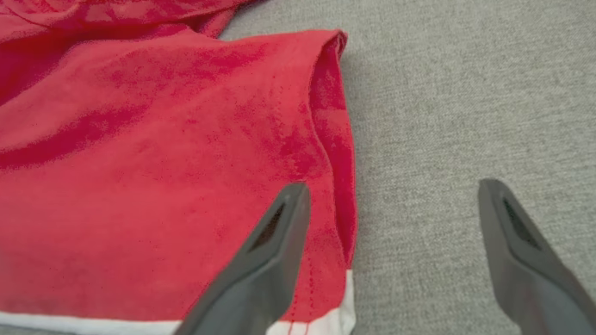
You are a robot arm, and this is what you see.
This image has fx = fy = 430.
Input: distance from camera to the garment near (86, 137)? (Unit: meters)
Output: approx. 0.201 meters
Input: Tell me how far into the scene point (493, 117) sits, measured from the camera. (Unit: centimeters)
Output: approx. 14.8 centimeters
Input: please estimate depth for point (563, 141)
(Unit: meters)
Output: approx. 0.132 meters
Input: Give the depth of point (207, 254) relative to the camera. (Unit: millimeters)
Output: approx. 150 millimeters
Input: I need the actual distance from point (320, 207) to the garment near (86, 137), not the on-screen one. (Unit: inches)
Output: approx. 4.6 inches
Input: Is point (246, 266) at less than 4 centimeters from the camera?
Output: nope
